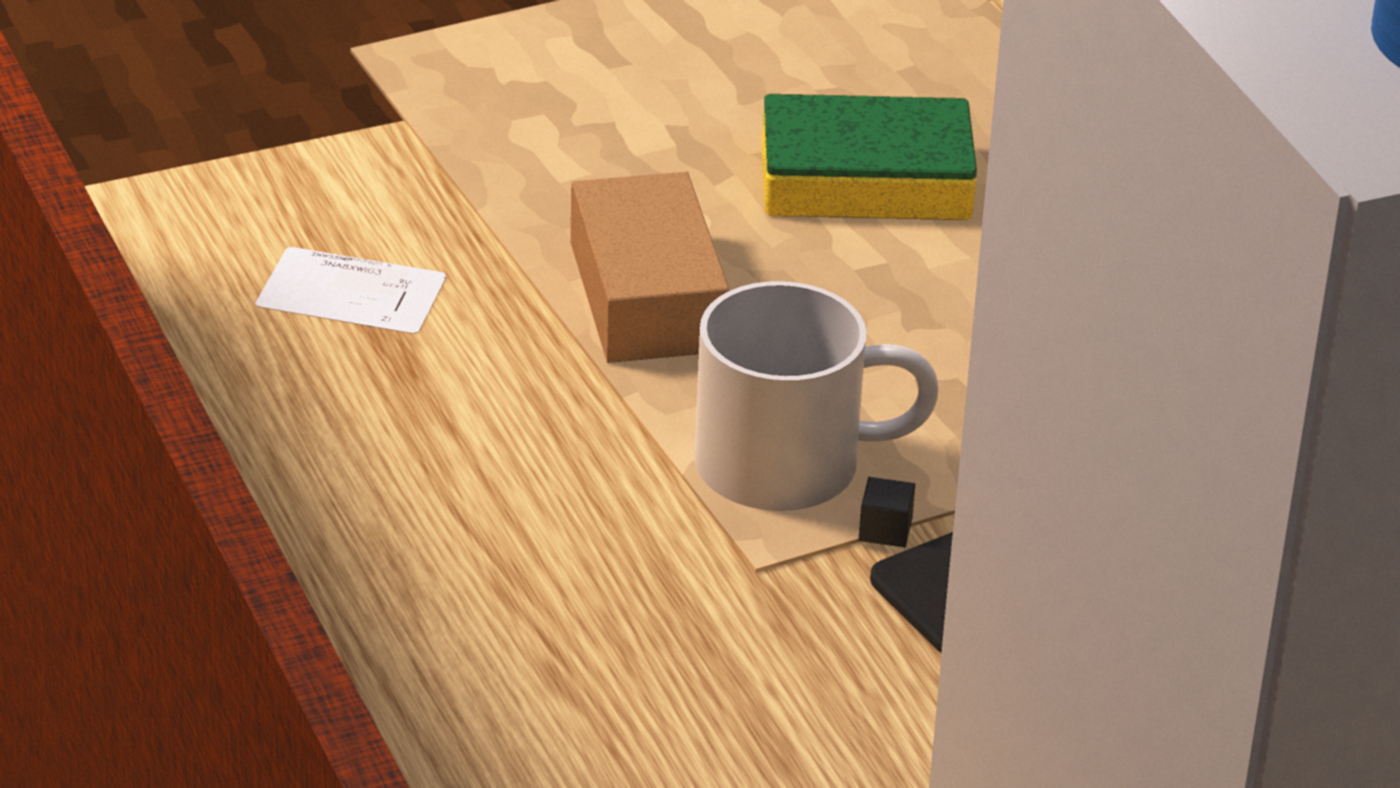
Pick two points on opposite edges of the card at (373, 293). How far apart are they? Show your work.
Real span ≈ 8.5 cm
Endpoints: (271, 276), (431, 303)
Span in the image = √((431 - 271)² + (303 - 276)²) = 162 px
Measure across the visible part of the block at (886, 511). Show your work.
Real span ≈ 3.1 cm
Endpoints: (882, 544), (891, 480)
Span in the image = √((891 - 882)² + (544 - 480)²) = 65 px
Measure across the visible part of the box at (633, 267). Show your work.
Real span ≈ 6.8 cm
Endpoints: (583, 283), (713, 244)
Span in the image = √((713 - 583)² + (283 - 244)²) = 136 px
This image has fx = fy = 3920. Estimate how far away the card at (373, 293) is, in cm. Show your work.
Distance = focal length × real span / span in the image = 3920 × 8.5 / 162 = 205.7 cm
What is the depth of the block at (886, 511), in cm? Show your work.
Distance = focal length × real span / span in the image = 3920 × 3.1 / 65 = 187.0 cm
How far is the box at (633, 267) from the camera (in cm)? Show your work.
Distance = focal length × real span / span in the image = 3920 × 6.8 / 136 = 196.0 cm
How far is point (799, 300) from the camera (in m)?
1.885
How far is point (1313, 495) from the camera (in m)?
1.280
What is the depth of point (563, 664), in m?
1.779
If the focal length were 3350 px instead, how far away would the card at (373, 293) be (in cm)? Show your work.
Distance = focal length × real span / span in the image = 3350 × 8.5 / 162 = 175.8 cm
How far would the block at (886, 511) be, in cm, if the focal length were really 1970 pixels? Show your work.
Distance = focal length × real span / span in the image = 1970 × 3.1 / 65 = 94.0 cm
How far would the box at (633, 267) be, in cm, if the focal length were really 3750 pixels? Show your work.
Distance = focal length × real span / span in the image = 3750 × 6.8 / 136 = 187.5 cm
